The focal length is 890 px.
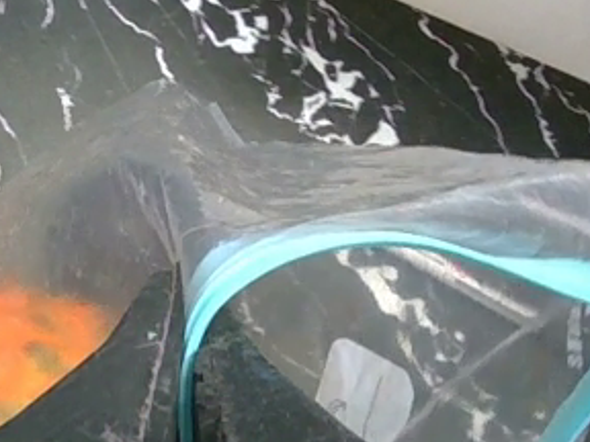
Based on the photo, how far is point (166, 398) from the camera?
0.096 metres

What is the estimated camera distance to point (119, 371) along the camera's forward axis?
101 millimetres

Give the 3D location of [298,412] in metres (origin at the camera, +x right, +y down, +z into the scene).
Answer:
(0.000, 0.019, 0.091)

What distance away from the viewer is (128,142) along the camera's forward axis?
1.267ft

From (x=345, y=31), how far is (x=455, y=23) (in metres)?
0.054

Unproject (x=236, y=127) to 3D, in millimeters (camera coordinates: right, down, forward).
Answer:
(-28, -43, 407)

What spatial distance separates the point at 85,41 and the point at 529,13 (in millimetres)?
201

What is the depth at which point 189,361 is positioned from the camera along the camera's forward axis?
108 mm

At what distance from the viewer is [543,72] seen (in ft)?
1.530

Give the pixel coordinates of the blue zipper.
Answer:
[453,242]

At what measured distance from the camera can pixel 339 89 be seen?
42.8 centimetres

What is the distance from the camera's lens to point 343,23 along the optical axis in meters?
0.437

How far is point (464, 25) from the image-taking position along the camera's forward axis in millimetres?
441
